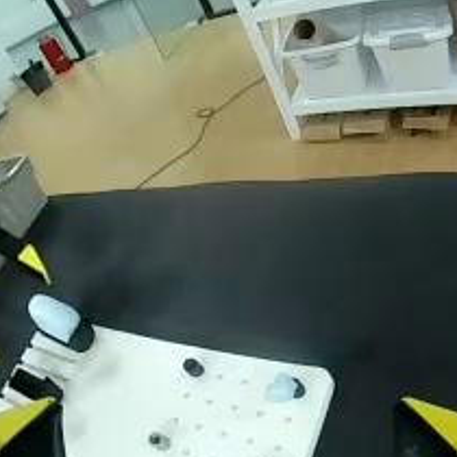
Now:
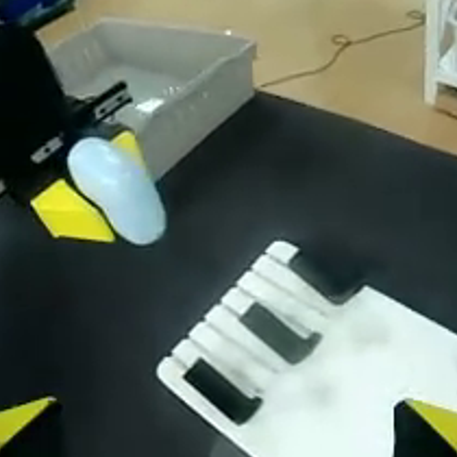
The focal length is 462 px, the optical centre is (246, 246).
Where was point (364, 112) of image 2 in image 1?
[239, 171]
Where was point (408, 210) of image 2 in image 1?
[150, 248]
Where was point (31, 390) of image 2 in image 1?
out of view
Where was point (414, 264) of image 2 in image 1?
[152, 293]
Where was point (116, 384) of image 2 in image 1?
out of view
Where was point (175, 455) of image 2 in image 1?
out of view
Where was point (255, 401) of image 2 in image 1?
hidden
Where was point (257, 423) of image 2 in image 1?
out of view
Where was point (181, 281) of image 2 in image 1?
out of view
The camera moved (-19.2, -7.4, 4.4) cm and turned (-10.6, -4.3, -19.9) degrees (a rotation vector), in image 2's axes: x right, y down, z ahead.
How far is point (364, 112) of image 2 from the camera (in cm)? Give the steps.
Match in image 1: (239, 171)
Lens distortion: too large to triangulate
Depth ≈ 168.7 cm
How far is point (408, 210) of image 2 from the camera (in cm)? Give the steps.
Match in image 1: (150, 248)
Lens distortion: too large to triangulate
Depth ≈ 40.6 cm
